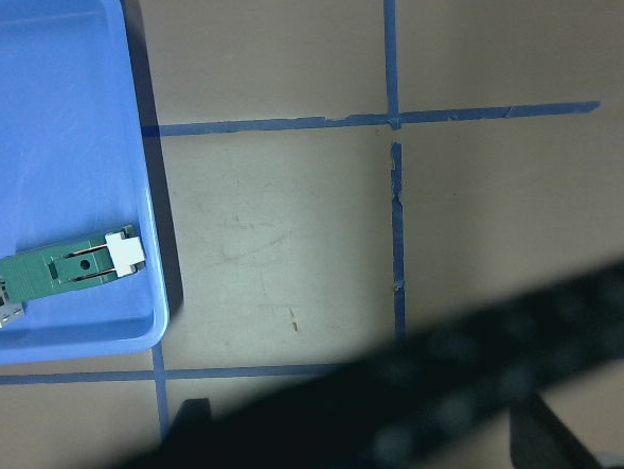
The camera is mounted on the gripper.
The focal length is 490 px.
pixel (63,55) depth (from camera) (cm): 44
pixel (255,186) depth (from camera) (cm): 46
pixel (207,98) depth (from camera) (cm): 45
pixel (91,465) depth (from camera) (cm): 51
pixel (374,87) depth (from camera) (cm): 44
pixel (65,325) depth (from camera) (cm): 49
